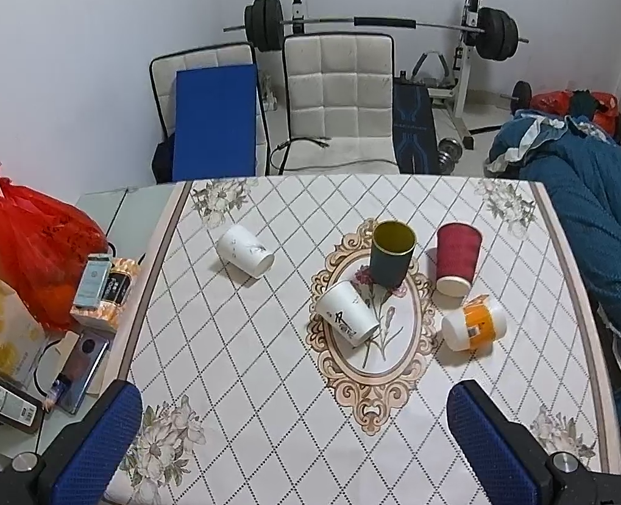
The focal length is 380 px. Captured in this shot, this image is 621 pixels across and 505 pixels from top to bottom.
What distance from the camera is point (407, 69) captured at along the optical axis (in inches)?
86.02

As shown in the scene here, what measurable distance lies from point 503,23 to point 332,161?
4.389ft

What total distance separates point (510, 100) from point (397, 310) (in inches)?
96.21

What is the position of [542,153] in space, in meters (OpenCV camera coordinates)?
(1.104, -0.483, 1.491)

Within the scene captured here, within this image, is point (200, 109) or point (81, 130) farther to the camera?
point (200, 109)

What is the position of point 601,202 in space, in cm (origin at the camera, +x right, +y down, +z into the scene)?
(126.1, -23.6, 124.9)

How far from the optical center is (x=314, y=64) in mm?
1212

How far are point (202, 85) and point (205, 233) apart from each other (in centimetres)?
71.8

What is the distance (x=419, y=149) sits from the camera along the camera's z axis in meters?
1.753

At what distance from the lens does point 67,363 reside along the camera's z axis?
1.817 feet

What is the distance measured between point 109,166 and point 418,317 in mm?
955

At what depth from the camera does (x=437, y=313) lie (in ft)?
1.955

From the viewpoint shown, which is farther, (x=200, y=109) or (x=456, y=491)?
(x=200, y=109)

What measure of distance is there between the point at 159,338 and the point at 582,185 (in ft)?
5.548

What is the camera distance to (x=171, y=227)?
2.458 ft

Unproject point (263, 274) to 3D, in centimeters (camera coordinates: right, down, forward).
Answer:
(-8.3, 3.9, 66.1)

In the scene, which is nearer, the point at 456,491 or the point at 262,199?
the point at 456,491

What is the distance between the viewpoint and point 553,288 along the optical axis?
1.993 feet

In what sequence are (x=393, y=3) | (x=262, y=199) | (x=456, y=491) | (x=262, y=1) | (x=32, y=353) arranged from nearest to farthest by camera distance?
1. (x=456, y=491)
2. (x=32, y=353)
3. (x=262, y=199)
4. (x=262, y=1)
5. (x=393, y=3)

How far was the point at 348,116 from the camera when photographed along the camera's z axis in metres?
1.345

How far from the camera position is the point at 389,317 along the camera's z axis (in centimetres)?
59.7

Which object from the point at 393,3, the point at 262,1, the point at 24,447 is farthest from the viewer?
the point at 393,3

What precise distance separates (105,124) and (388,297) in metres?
0.927
